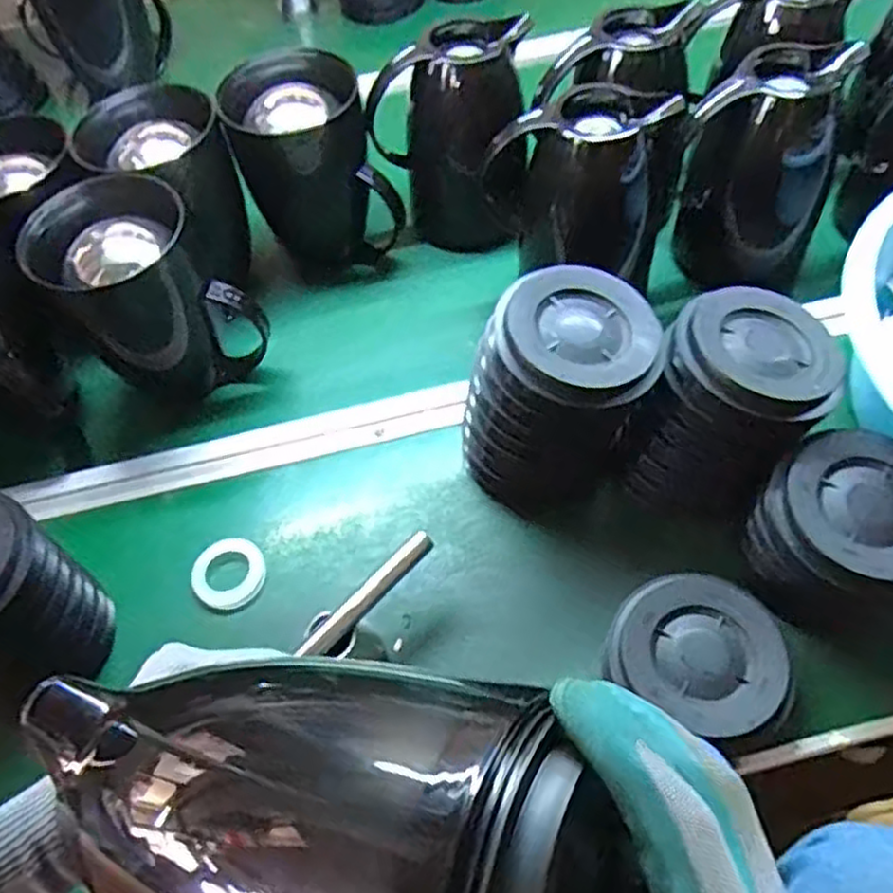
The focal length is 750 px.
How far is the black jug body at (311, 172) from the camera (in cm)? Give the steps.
Opposite edges: (269, 54), (349, 267)
True size: about 23.0 cm
Size in the image = sqrt((349 - 269)^2 + (267 - 54)^2) = 228 px
Depth = focal length * true size / size in the image = 750 * 23.0 / 228 = 75.7 cm
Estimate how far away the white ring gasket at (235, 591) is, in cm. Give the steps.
Opposite edges: (190, 575), (267, 574)
True size: about 6.3 cm
Size in the image = sqrt((267 - 190)^2 + (575 - 574)^2) = 77 px
Depth = focal length * true size / size in the image = 750 * 6.3 / 77 = 61.4 cm
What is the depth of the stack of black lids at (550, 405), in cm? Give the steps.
Opposite edges: (620, 278), (495, 501)
True size: about 20.1 cm
Size in the image = sqrt((620 - 495)^2 + (501 - 278)^2) = 256 px
Depth = focal length * true size / size in the image = 750 * 20.1 / 256 = 58.9 cm
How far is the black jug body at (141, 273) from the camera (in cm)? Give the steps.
Opposite edges: (67, 187), (213, 392)
True size: about 22.4 cm
Size in the image = sqrt((213 - 67)^2 + (392 - 187)^2) = 252 px
Depth = focal length * true size / size in the image = 750 * 22.4 / 252 = 66.7 cm
